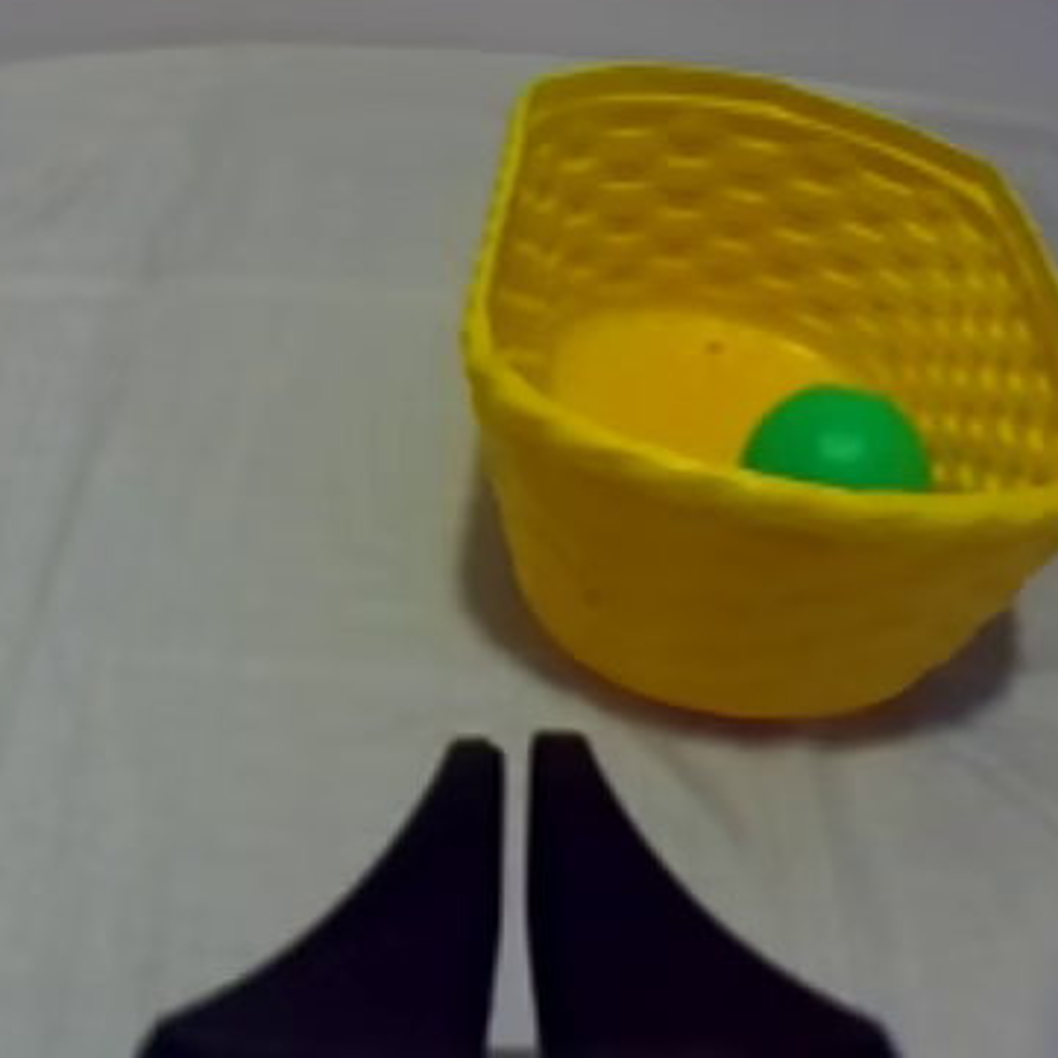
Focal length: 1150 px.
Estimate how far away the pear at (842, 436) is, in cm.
34.4
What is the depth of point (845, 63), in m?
0.62
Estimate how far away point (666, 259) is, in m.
0.43
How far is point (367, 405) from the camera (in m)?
0.40
